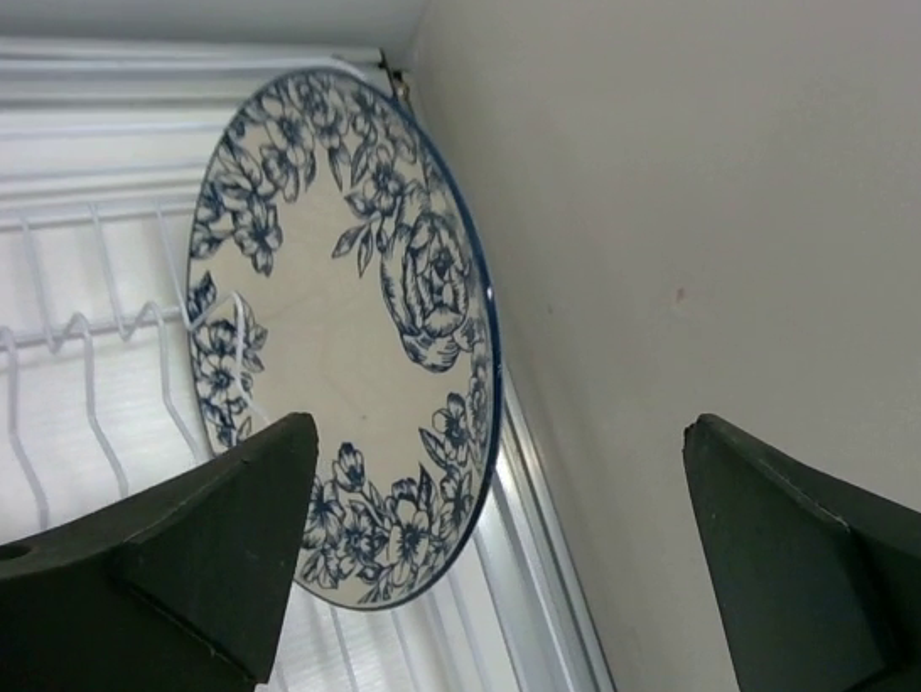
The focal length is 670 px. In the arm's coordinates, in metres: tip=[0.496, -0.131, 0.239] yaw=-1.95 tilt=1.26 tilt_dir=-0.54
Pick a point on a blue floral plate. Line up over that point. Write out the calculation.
Blue floral plate: pixel (346, 341)
Where the gripper would land: (342, 504)
Gap right in the image ≈ -0.009 m
Gap up in the image ≈ 0.062 m
Image right, in the arm's axes = (cos(yaw), sin(yaw)) = (cos(-1.95), sin(-1.95)) = (-0.370, -0.929)
Image up, in the arm's axes = (-sin(yaw), cos(yaw)) = (0.929, -0.370)
Move = gap right × image right + gap up × image up = -0.009 × (-0.370, -0.929) + 0.062 × (0.929, -0.370) = (0.061, -0.015) m
Goal = tip + move = (0.496, -0.131) + (0.061, -0.015) = (0.557, -0.146) m
Length of the move = √(0.061² + (-0.015)²) = 0.063 m
Lined up before the move (within 0.02 m)? 0.063 ≥ 0.02, so no
